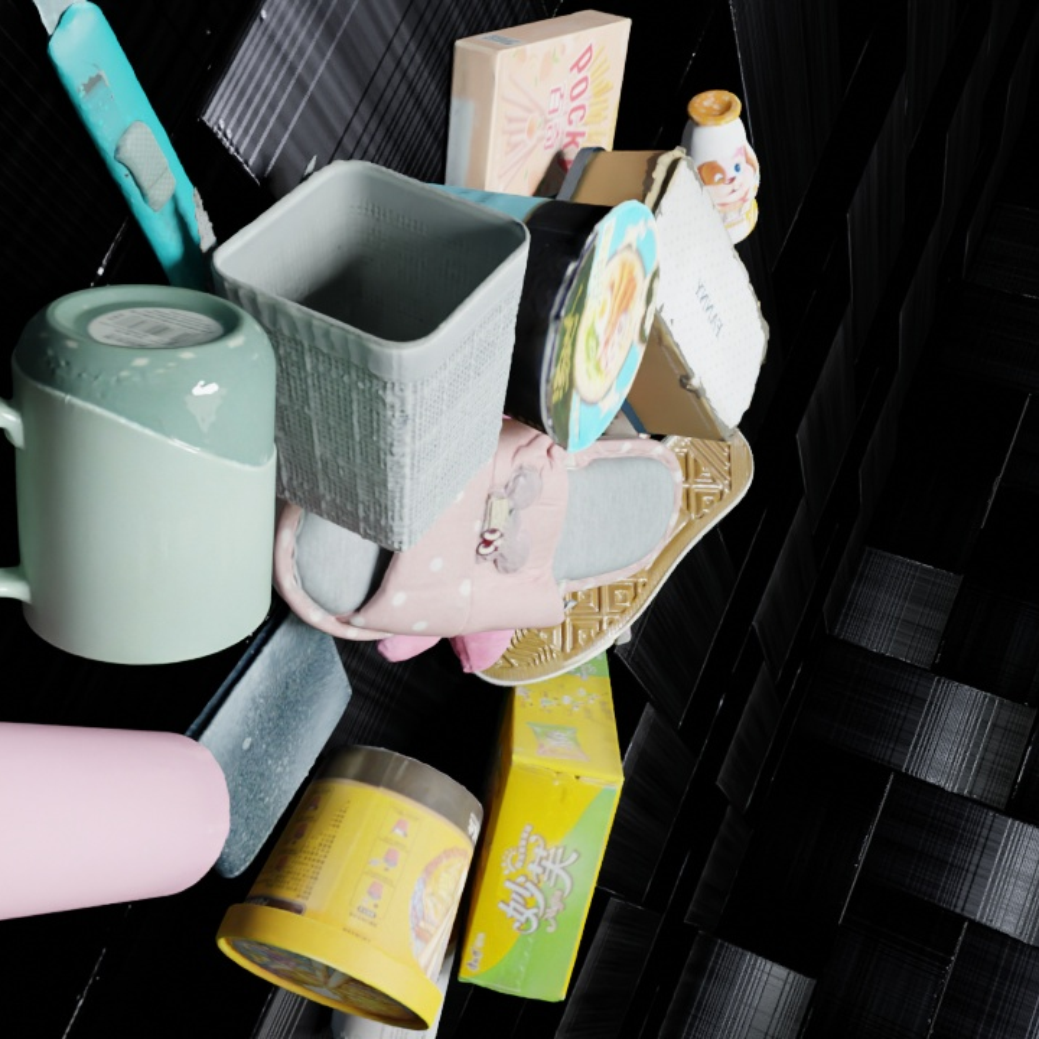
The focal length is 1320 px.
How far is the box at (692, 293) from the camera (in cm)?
71.1
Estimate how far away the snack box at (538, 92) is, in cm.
68.7
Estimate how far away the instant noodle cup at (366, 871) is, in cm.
69.4
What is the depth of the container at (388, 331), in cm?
51.3
